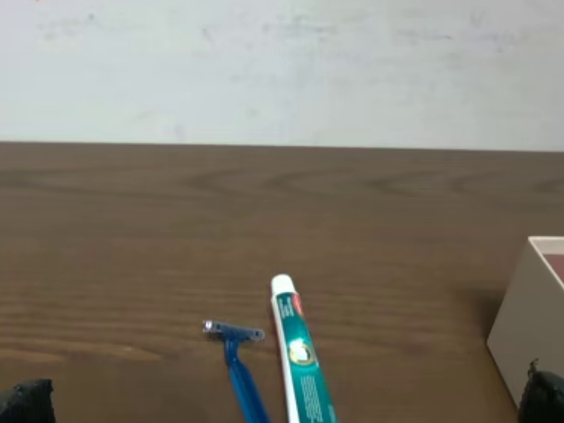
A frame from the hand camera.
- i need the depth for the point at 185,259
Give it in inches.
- approx. 16.0 in
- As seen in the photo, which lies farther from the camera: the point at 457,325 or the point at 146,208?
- the point at 146,208
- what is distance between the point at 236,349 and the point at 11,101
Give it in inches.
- approx. 16.9 in
